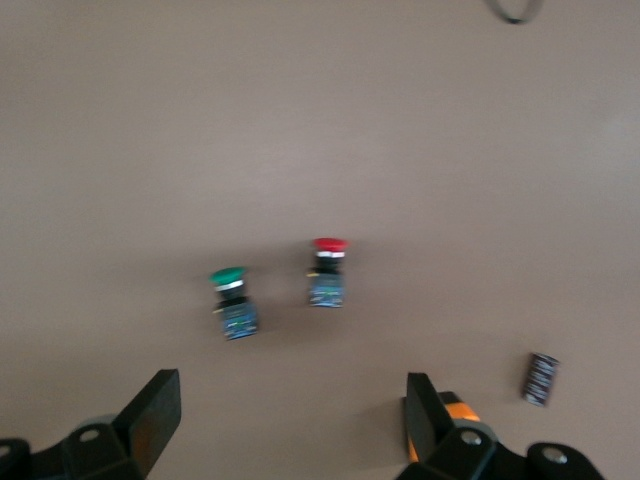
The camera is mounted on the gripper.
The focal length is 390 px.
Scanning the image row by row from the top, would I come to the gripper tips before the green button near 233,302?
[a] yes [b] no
[b] no

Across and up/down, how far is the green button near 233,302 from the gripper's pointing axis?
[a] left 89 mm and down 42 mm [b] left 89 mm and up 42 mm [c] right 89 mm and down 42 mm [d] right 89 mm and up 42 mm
[a] left 89 mm and down 42 mm

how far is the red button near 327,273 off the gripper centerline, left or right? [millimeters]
Right 19 mm

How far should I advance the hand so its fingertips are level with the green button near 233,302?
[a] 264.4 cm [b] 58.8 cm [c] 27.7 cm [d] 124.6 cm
[c] 27.7 cm

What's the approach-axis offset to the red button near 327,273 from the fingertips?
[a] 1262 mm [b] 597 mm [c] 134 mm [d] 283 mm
[d] 283 mm

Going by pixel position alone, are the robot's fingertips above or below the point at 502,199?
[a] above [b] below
[b] below

